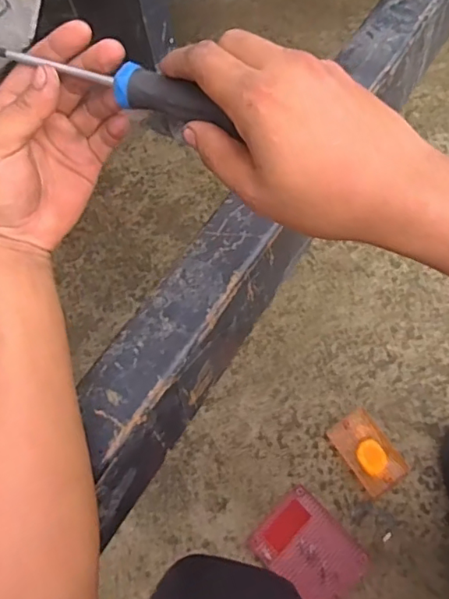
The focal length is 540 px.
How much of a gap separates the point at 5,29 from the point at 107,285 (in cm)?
70.9

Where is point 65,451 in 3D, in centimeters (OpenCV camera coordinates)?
(-9.9, 9.4, 34.8)

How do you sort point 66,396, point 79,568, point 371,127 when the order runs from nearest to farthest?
point 371,127, point 79,568, point 66,396

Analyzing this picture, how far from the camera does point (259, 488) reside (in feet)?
2.83

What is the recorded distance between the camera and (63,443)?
1.142 feet

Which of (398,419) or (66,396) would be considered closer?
(66,396)

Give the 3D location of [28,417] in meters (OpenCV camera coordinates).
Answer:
(-0.119, 0.071, 0.338)

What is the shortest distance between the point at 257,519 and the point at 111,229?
1.996 feet

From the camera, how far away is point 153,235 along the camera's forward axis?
3.542 ft

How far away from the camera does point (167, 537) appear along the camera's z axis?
2.780 ft

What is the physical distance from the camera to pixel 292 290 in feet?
3.30

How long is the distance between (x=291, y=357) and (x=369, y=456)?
0.20 m

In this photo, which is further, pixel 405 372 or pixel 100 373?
pixel 405 372

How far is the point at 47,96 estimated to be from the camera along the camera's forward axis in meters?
0.33

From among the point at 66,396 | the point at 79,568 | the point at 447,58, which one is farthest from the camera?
the point at 447,58

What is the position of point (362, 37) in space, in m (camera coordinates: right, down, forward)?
(0.147, -0.279, 0.559)

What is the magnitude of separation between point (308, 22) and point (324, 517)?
1128mm

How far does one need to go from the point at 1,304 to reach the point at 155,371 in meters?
0.12

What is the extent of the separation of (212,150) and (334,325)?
2.359ft

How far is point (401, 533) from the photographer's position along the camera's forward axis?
0.82 m

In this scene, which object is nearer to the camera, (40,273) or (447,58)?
(40,273)

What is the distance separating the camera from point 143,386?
417mm

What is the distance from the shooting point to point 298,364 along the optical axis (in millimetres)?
941
